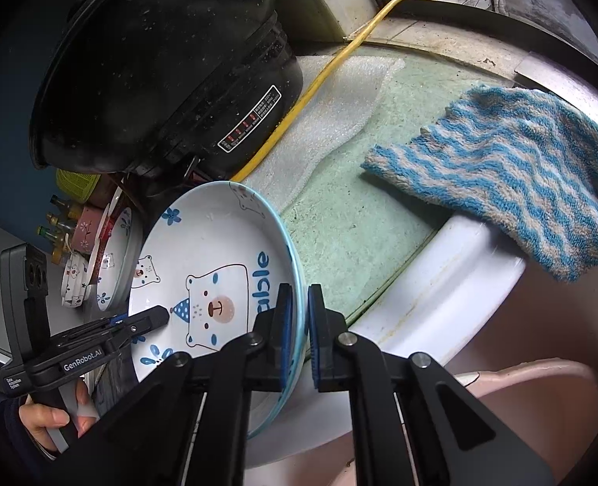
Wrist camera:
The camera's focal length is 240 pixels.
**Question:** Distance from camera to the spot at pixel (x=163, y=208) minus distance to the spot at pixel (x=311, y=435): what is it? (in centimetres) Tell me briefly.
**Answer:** I'd say 18.9 centimetres.

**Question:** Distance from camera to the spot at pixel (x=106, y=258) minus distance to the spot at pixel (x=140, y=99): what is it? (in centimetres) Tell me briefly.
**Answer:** I'd say 26.0 centimetres.

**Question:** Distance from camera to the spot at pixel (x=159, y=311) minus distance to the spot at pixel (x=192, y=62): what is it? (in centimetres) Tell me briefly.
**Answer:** I'd say 7.5 centimetres.

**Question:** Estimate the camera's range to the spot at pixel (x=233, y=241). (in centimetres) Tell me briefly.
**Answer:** It's about 17.0 centimetres away.

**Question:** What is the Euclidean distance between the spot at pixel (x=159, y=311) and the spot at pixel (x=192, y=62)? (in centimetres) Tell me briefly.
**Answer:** Best guess: 19.6 centimetres.

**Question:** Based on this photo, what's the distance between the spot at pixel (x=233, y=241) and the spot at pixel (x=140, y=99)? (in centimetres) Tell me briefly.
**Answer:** About 12.0 centimetres.

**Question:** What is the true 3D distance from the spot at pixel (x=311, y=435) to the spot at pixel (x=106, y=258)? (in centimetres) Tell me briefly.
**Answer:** 47.3 centimetres or so.

